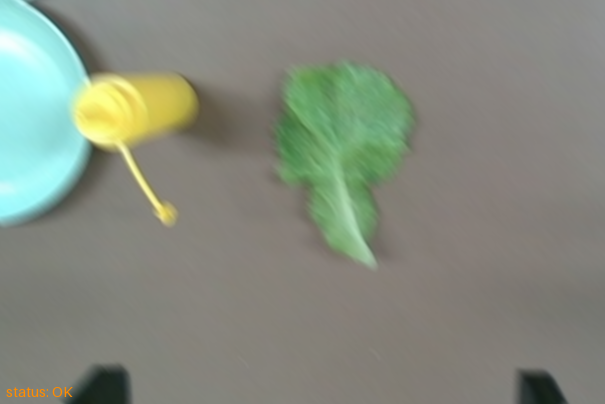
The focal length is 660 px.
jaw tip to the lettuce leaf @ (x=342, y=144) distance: 402 mm
